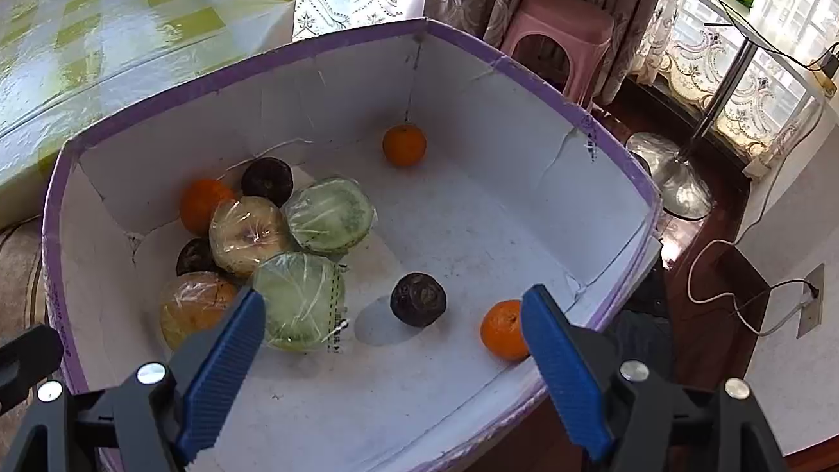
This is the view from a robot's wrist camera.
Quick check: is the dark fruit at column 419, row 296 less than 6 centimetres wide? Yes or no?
yes
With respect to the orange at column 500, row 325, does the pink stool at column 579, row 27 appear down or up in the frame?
up
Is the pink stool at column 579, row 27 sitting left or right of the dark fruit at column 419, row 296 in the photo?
right
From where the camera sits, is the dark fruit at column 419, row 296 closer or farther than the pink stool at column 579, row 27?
closer
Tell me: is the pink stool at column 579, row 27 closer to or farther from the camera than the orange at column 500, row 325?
farther
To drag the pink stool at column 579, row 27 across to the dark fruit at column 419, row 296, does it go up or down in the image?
down
